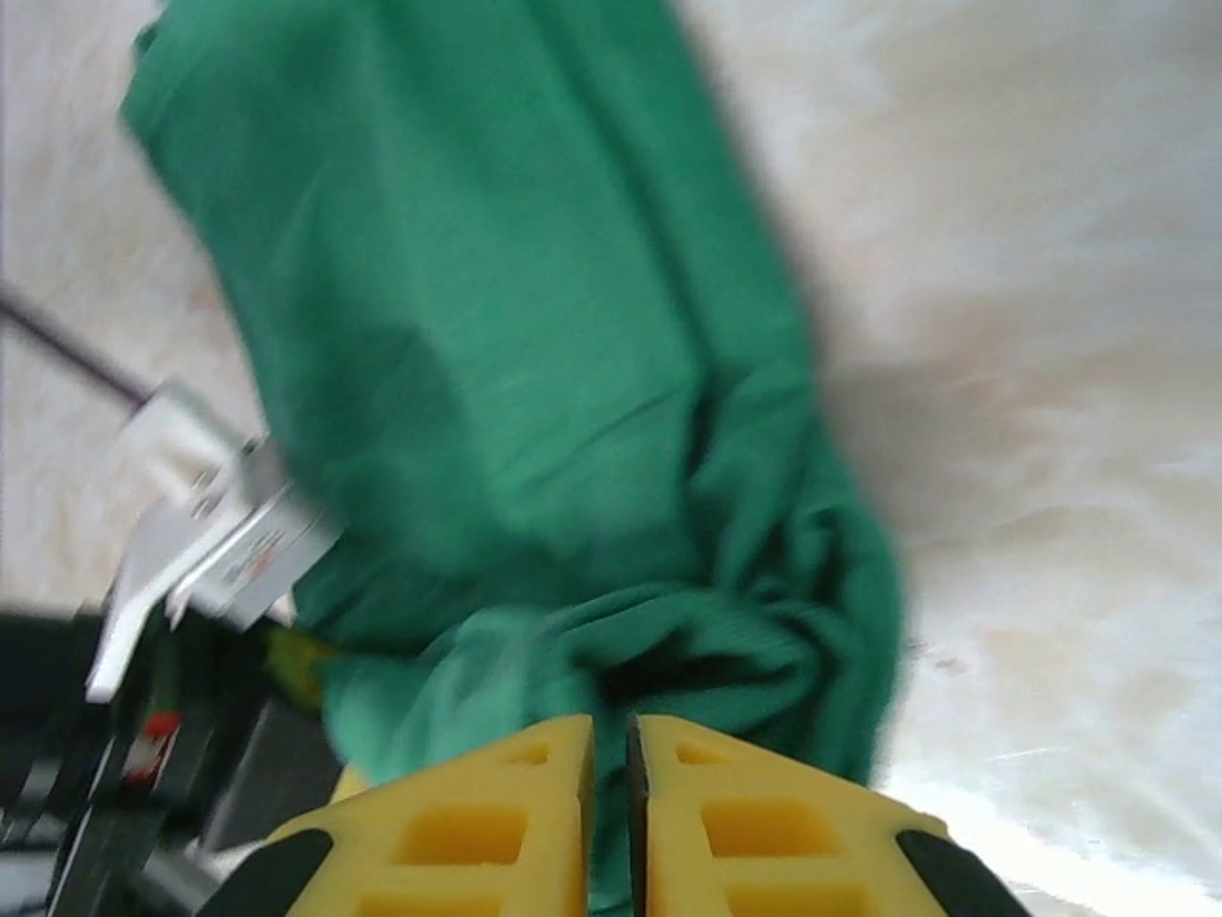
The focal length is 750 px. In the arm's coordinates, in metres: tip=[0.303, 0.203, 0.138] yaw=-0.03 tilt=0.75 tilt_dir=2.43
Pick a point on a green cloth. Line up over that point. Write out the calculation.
Green cloth: pixel (510, 295)
Going straight down, the gripper lands at: (872, 609)
Error right in the image ≈ -0.111 m
Error up in the image ≈ 0.088 m
Image right, in the arm's axes = (cos(yaw), sin(yaw)) = (cos(-0.03), sin(-0.03)) = (1.000, -0.030)
Image up, in the arm's axes = (-sin(yaw), cos(yaw)) = (0.030, 1.000)
Move = error right · image right + error up · image up = -0.111 · (1.000, -0.030) + 0.088 · (0.030, 1.000) = (-0.108, 0.091) m
New position = tip + move = (0.303, 0.203) + (-0.108, 0.091) = (0.195, 0.294) m
Distance to move = √((-0.108)² + 0.091²) = 0.141 m
Already lined up (within 0.02 m)? 0.141 ≥ 0.02, so no
